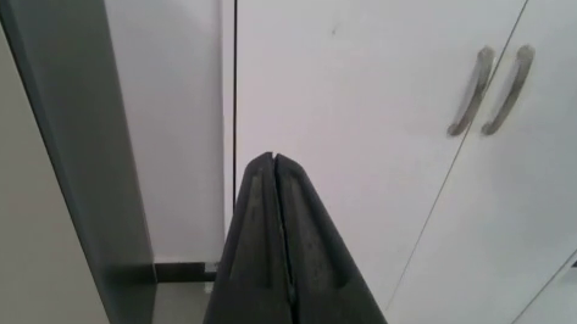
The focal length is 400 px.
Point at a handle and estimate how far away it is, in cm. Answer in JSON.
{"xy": [484, 57], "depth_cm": 30.9}
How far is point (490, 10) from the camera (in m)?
0.292
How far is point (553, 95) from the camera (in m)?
0.347
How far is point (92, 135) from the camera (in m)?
0.436
